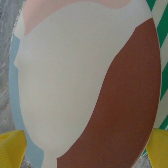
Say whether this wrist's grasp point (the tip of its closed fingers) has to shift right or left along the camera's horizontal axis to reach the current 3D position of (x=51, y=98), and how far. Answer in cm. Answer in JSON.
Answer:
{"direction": "left", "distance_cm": 4.4}

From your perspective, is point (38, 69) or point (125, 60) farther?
point (38, 69)

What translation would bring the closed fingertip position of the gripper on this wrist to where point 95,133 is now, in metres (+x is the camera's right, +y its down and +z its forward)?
(0.010, 0.011, 0.035)

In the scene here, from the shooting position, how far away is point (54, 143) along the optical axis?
0.178m

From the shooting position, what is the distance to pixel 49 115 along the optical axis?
0.185 metres

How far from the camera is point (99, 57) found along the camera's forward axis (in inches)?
5.16

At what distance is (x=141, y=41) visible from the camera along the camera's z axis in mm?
98

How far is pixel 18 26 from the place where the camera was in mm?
219

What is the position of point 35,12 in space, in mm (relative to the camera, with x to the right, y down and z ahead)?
(-69, -101, 193)

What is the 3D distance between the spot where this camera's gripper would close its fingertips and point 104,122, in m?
0.032

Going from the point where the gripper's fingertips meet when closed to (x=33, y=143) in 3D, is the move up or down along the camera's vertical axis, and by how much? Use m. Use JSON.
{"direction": "down", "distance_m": 0.055}

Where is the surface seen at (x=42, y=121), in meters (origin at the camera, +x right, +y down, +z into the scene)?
(-0.060, 0.053, 0.195)

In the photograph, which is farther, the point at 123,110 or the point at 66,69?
the point at 66,69

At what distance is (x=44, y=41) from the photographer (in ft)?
0.616

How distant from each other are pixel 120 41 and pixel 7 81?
26.9cm

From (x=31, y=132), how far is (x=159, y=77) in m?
0.198

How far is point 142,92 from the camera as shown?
3.77 inches

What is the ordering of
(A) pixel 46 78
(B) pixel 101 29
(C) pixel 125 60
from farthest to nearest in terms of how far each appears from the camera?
(A) pixel 46 78
(B) pixel 101 29
(C) pixel 125 60

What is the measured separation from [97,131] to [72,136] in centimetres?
4.0

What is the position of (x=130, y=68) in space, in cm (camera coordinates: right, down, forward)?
(3.5, -1.1, 10.3)

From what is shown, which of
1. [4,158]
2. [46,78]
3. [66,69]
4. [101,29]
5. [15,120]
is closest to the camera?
[4,158]

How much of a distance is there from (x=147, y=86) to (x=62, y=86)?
10.4 centimetres

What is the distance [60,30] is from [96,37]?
5.8cm

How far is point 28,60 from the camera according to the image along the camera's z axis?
0.212 meters

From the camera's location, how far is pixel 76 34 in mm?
153

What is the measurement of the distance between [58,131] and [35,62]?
0.341 ft

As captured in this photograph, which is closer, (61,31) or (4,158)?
(4,158)
